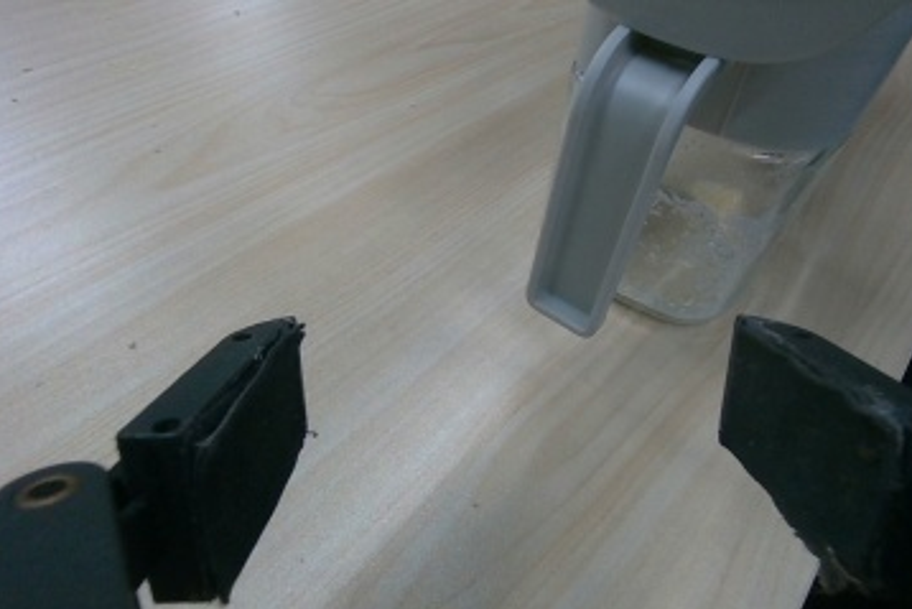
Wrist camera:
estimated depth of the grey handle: 4 in.
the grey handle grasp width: 1 in.
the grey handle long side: 3 in.
